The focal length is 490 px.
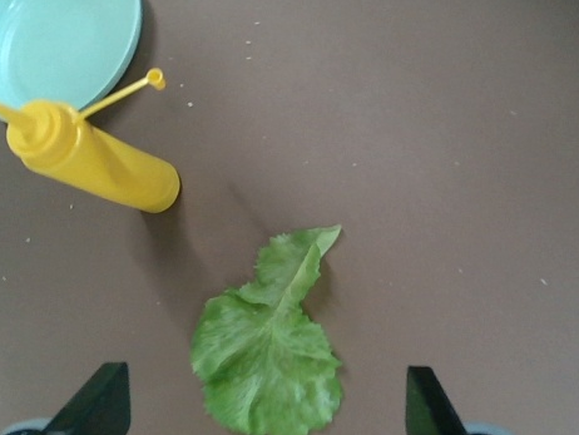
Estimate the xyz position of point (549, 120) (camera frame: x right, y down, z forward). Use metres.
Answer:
(0.190, -0.071, 0.345)

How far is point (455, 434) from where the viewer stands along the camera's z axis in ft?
0.37

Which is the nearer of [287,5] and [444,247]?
[444,247]

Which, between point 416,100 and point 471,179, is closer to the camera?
point 471,179

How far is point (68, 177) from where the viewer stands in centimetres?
33.7

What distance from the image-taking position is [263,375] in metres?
0.36

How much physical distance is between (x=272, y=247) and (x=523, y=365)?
0.20 metres

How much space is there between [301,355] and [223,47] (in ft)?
0.92

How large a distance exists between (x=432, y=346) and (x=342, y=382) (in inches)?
2.77

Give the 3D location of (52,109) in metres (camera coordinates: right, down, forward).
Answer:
(-0.152, -0.069, 0.311)

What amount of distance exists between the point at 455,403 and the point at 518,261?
10.7 centimetres

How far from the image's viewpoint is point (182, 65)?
17.72 inches

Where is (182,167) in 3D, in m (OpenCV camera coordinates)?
(-0.095, -0.045, 0.431)

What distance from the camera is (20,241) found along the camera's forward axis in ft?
1.54

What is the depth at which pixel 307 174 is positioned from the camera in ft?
1.29

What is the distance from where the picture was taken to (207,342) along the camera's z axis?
36.5cm

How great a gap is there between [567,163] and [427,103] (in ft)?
0.36

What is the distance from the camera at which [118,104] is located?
464 mm

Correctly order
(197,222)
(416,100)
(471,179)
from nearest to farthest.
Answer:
(471,179) → (416,100) → (197,222)

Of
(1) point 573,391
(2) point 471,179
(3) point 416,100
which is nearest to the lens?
(1) point 573,391

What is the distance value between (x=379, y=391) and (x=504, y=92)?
0.24 metres

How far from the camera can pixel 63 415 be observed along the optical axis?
0.12m

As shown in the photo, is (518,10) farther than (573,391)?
Yes
